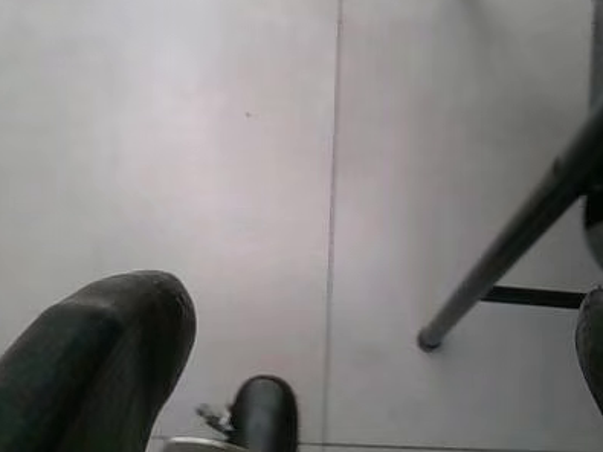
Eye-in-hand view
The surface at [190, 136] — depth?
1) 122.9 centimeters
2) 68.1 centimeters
2
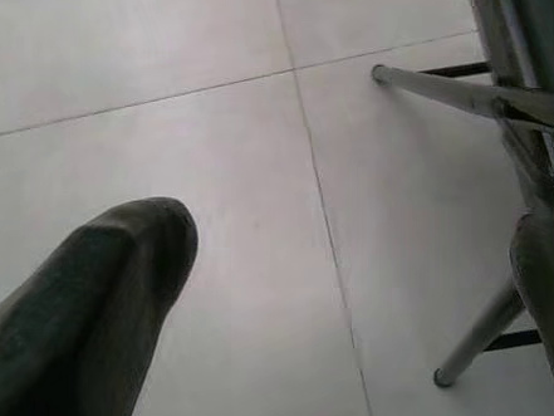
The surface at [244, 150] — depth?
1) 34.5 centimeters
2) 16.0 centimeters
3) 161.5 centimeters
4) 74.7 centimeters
4
